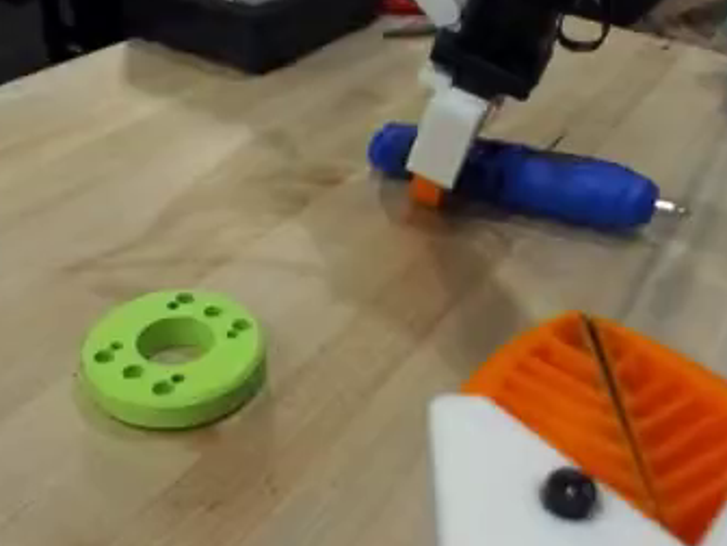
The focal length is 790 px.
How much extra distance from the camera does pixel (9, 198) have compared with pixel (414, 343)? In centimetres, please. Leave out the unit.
10.0
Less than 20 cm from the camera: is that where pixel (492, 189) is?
No.
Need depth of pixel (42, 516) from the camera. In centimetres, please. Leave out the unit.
33.5
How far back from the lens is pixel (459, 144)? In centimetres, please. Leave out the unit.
51.0
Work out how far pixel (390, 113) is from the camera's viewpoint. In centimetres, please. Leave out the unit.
68.9
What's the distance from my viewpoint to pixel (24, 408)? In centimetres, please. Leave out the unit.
38.6
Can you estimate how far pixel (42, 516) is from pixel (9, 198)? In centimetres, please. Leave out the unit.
27.6
